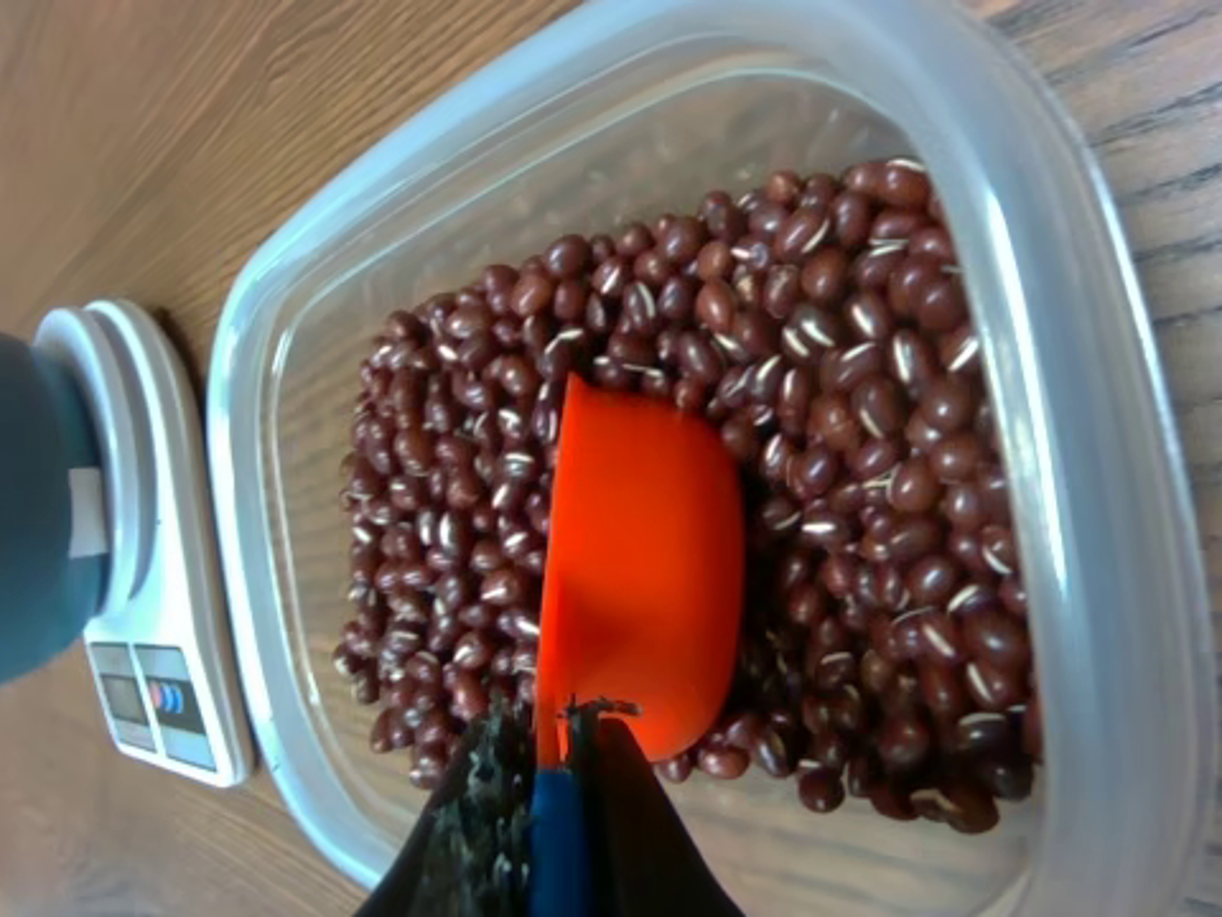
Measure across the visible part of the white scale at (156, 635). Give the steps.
True size ≈ 21.5 cm
Opposite edges: (104, 300), (182, 773)
Apparent size = √((182 - 104)² + (773 - 300)²) = 479 px
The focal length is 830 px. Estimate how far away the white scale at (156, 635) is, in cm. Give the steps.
Depth = focal length × true size / apparent size = 830 × 21.5 / 479 = 37.3 cm
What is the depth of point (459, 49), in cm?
21.9
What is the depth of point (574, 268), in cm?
13.8
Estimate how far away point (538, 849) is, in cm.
6.8
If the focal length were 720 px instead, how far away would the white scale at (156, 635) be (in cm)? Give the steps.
Depth = focal length × true size / apparent size = 720 × 21.5 / 479 = 32.3 cm
